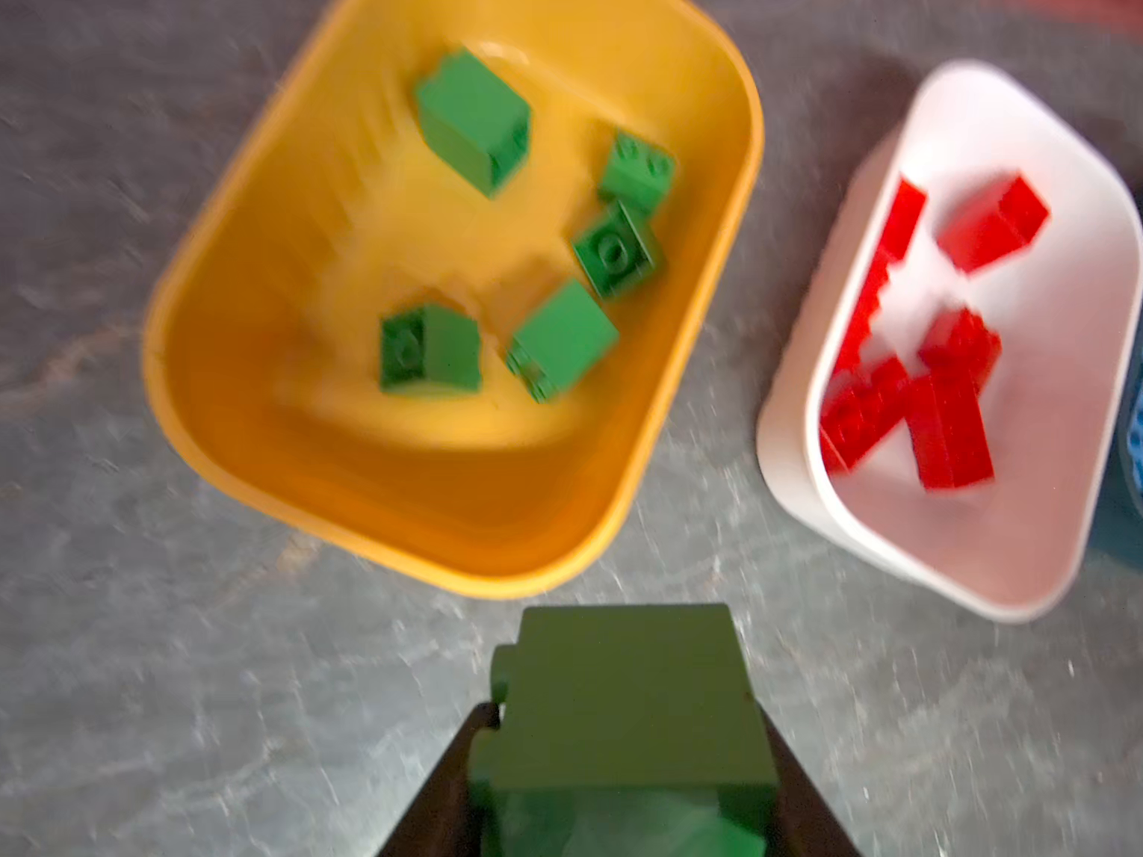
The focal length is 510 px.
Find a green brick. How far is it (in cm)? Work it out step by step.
Location: (474, 114)
Endpoints: (441, 157), (507, 85)
Apparent size = √((507 - 441)² + (157 - 85)²) = 98 px
Real size ≈ 4.3 cm
Distance from the camera = focal length × real size / apparent size = 510 × 4.3 / 98 = 22.4 cm
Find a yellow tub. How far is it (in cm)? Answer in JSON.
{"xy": [479, 491], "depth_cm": 23.4}
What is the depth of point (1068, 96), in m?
0.372
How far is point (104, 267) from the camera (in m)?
0.209
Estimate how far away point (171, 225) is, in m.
0.217
